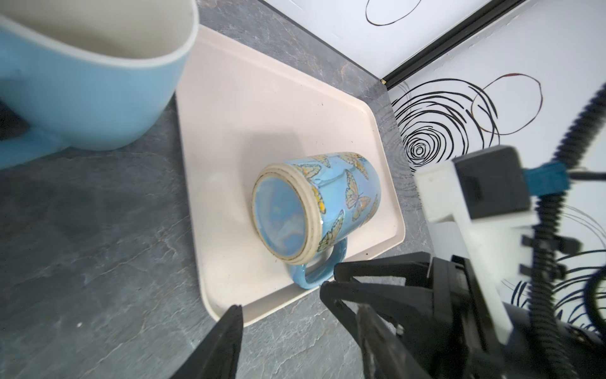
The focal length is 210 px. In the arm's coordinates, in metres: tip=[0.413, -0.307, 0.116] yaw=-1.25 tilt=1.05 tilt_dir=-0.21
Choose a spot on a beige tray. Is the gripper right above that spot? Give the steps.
Beige tray: at (259, 115)
Where the gripper would land: (212, 303)
Offset right in the picture ~ 0.029 m
Offset up in the picture ~ 0.186 m
Picture right, in the arm's axes = (cos(yaw), sin(yaw)) = (cos(-1.25), sin(-1.25)) = (0.315, -0.949)
Picture up, in the arm's axes = (-sin(yaw), cos(yaw)) = (0.949, 0.315)
Move = offset right * picture right + offset up * picture up = 0.029 * (0.315, -0.949) + 0.186 * (0.949, 0.315) = (0.186, 0.031) m
New position = tip + move = (0.413, -0.307) + (0.186, 0.031) = (0.599, -0.276) m
Distance to move = sqrt(0.186**2 + 0.031**2) = 0.189 m
Lined up (within 0.02 m)? 0.189 >= 0.02, so no
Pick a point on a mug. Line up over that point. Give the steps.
Mug: at (316, 196)
Where the gripper would land: (212, 303)
Offset right in the picture ~ 0.036 m
Offset up in the picture ~ 0.067 m
Picture right, in the arm's axes = (cos(yaw), sin(yaw)) = (cos(-1.25), sin(-1.25)) = (0.315, -0.949)
Picture up, in the arm's axes = (-sin(yaw), cos(yaw)) = (0.949, 0.315)
Move = offset right * picture right + offset up * picture up = 0.036 * (0.315, -0.949) + 0.067 * (0.949, 0.315) = (0.075, -0.013) m
New position = tip + move = (0.413, -0.307) + (0.075, -0.013) = (0.488, -0.320) m
Distance to move = sqrt(0.075**2 + (-0.013)**2) = 0.076 m
Lined up before the move (within 0.02 m)? 0.076 >= 0.02, so no
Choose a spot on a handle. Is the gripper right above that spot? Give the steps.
Handle: at (310, 280)
Where the gripper would land: (212, 303)
Offset right in the picture ~ 0.095 m
Offset up in the picture ~ 0.015 m
Picture right, in the arm's axes = (cos(yaw), sin(yaw)) = (cos(-1.25), sin(-1.25)) = (0.315, -0.949)
Picture up, in the arm's axes = (-sin(yaw), cos(yaw)) = (0.949, 0.315)
Move = offset right * picture right + offset up * picture up = 0.095 * (0.315, -0.949) + 0.015 * (0.949, 0.315) = (0.044, -0.085) m
New position = tip + move = (0.413, -0.307) + (0.044, -0.085) = (0.457, -0.392) m
Distance to move = sqrt(0.044**2 + (-0.085)**2) = 0.096 m
Lined up (within 0.02 m)? 0.096 >= 0.02, so no
